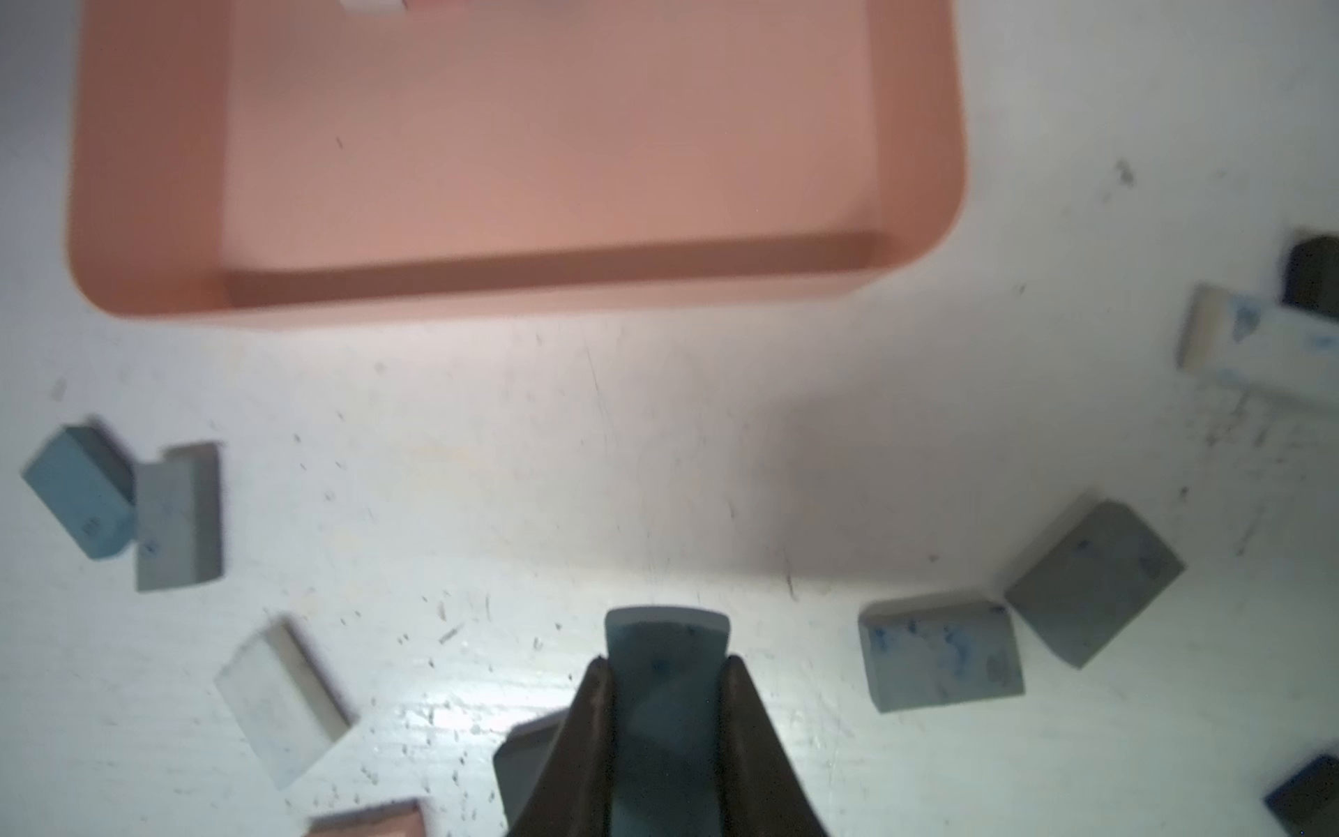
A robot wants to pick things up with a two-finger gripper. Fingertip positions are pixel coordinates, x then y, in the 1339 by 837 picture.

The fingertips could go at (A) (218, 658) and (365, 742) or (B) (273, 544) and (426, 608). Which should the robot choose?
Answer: A

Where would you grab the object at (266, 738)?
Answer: [[241, 748], [338, 654]]

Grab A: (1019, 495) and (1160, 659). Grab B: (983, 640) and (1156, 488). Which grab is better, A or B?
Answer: A

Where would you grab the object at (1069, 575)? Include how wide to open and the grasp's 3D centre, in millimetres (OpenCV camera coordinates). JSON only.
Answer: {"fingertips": [[1028, 522], [1140, 642]], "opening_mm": 47, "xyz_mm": [134, 50, 151]}

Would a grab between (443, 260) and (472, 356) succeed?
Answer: Yes

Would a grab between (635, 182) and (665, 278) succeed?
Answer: No

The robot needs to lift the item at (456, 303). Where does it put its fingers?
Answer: [[453, 271], [460, 347]]

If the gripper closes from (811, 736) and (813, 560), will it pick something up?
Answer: No

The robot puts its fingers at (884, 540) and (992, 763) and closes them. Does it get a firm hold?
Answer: Yes

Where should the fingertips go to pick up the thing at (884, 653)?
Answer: [[916, 572], [949, 732]]

